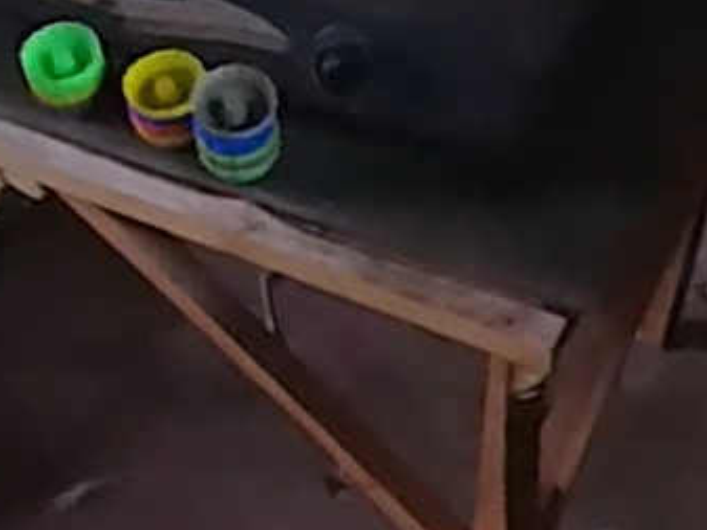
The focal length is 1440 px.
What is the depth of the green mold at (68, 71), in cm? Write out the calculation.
Edges: (62, 20), (62, 110)
Physical size ≈ 7.2 cm
Apparent size = 110 − 20 = 90 px
Distance = focal length × physical size ÷ apparent size = 1440 × 7.2 ÷ 90 = 115.2 cm
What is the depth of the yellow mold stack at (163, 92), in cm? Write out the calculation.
Edges: (163, 49), (163, 148)
Physical size ≈ 7.6 cm
Apparent size = 148 − 49 = 99 px
Distance = focal length × physical size ÷ apparent size = 1440 × 7.6 ÷ 99 = 110.5 cm
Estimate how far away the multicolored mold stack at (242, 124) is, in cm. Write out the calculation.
Edges: (236, 63), (236, 184)
Physical size ≈ 9.1 cm
Apparent size = 184 − 63 = 121 px
Distance = focal length × physical size ÷ apparent size = 1440 × 9.1 ÷ 121 = 108.3 cm
